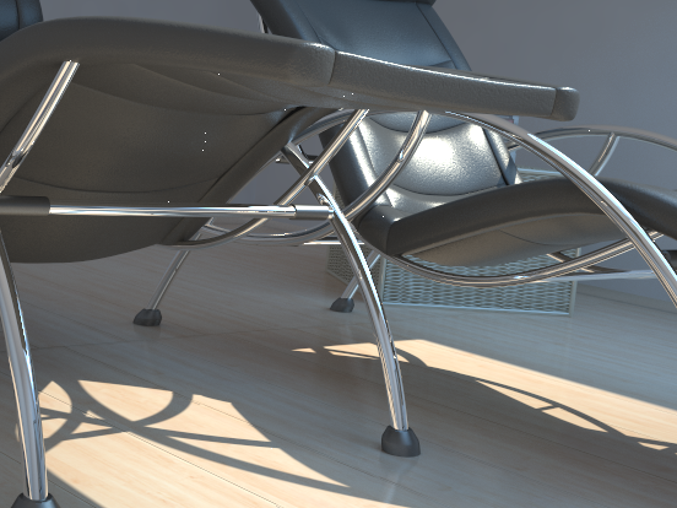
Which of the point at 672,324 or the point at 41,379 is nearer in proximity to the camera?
the point at 41,379

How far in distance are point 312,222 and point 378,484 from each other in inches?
153

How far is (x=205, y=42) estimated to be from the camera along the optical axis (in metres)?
1.35

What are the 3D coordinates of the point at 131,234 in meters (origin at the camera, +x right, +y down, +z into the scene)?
(-0.43, -0.04, 2.28)

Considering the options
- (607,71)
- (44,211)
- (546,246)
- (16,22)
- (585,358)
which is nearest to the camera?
(44,211)

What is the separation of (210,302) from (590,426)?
4.67 ft

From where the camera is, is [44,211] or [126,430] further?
[126,430]

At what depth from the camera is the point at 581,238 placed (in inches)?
93.1

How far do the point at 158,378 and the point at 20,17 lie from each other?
1.11 m

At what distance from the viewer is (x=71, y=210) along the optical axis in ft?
5.73

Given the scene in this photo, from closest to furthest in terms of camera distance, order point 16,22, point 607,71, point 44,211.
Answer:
point 44,211, point 16,22, point 607,71

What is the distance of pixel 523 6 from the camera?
4.75 metres

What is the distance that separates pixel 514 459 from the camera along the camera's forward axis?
82.4 inches

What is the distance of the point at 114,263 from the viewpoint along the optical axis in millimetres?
4044

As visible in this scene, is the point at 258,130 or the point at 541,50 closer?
the point at 258,130

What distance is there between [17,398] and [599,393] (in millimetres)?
1635

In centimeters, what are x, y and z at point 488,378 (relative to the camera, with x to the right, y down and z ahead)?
(38, 31, 277)

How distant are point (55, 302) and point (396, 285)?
3.84ft

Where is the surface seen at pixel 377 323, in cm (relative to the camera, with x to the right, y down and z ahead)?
(7, 13, 209)

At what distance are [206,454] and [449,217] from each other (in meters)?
0.73

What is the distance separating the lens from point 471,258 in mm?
2530

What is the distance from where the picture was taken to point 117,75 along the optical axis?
1.67m

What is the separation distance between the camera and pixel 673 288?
6.19ft
